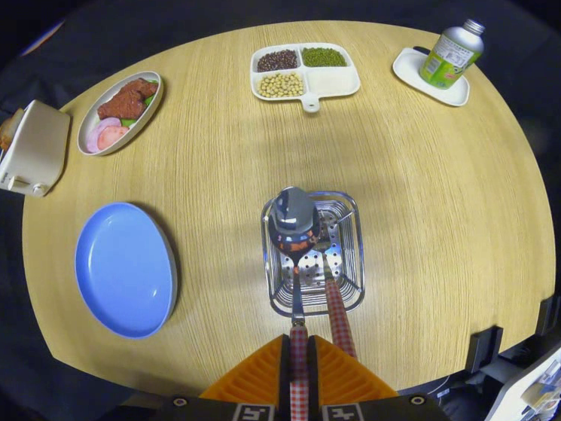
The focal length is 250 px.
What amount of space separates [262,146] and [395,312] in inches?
11.33

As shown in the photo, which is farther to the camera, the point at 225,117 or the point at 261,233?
the point at 225,117

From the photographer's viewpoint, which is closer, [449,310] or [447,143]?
[449,310]

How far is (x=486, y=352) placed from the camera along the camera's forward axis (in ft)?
0.636

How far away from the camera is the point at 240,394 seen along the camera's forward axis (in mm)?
71

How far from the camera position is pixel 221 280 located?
284 mm

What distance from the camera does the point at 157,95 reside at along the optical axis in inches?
12.75

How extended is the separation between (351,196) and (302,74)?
218 mm

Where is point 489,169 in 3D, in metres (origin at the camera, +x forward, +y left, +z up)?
(0.260, -0.297, 0.082)

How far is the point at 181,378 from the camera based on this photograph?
261mm

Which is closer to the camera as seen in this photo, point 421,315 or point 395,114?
point 421,315

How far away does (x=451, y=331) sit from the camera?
22.7 cm

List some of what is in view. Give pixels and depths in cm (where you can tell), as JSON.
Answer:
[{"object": "white toaster", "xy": [32, 148]}, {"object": "small white plate", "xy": [410, 65]}, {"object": "spoon", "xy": [294, 222]}, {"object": "white divided tray", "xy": [331, 80], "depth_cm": 30.4}, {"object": "wire cutlery holder", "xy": [350, 291]}, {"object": "round wooden tabletop", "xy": [437, 208], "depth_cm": 26.4}]

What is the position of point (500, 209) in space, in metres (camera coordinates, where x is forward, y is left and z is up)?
(0.248, -0.309, 0.015)

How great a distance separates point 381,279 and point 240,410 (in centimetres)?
24.2

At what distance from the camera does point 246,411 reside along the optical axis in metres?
0.054

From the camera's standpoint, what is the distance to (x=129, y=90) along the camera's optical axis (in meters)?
0.335

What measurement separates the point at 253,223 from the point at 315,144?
5.30 inches
